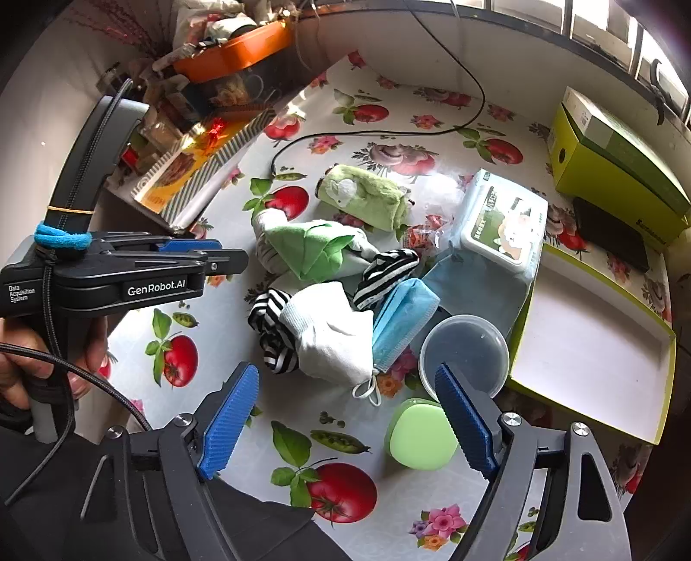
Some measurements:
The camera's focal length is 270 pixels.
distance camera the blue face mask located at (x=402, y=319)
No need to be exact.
Approximately 21 cm.
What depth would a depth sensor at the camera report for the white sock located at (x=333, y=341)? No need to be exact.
Approximately 19 cm.
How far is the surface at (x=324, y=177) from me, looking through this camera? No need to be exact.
Approximately 31 cm.
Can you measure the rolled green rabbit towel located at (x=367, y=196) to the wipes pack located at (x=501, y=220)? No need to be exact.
Approximately 15 cm.
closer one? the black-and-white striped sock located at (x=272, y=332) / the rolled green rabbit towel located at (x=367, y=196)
The black-and-white striped sock.
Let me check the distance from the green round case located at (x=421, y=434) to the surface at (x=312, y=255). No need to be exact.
Approximately 17 cm.
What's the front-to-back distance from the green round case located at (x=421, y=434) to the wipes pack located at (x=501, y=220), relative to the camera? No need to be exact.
Approximately 4 cm.
